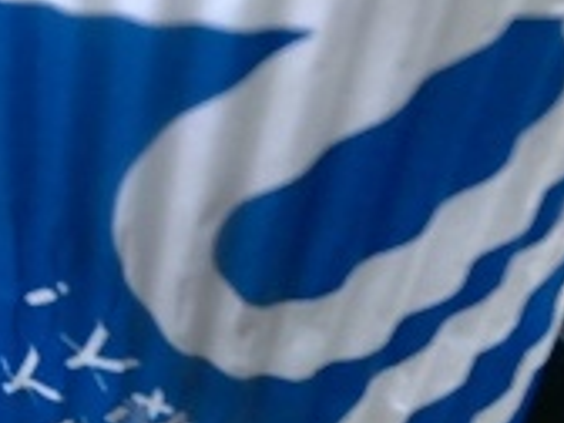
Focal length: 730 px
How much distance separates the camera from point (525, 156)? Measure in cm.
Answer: 5.1 cm
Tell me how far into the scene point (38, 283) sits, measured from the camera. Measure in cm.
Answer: 4.9 cm
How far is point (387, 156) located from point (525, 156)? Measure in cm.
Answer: 1.0 cm
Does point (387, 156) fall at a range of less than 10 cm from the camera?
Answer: yes
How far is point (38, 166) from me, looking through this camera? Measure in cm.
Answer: 4.5 cm
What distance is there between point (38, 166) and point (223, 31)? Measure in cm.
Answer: 1.4 cm
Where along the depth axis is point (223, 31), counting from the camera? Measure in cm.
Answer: 4.1 cm
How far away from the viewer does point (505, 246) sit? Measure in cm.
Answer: 5.5 cm
